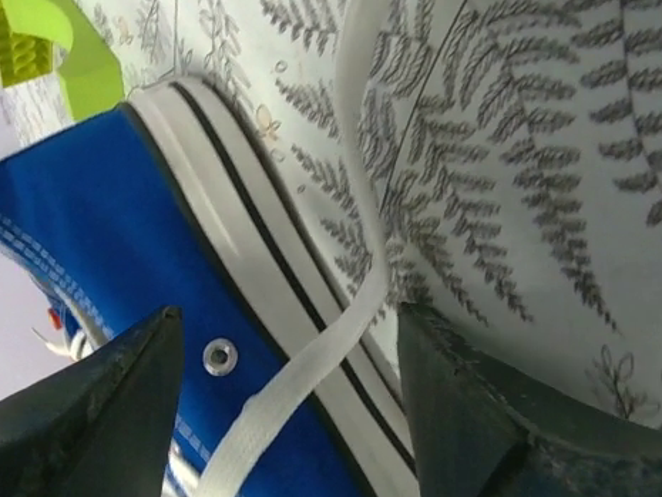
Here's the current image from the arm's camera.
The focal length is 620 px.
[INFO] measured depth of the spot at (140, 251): 16.1 cm.
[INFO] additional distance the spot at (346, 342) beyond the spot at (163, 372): 2.2 cm.
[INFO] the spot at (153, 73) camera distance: 22.6 cm.
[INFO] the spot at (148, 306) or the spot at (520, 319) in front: The spot at (520, 319).
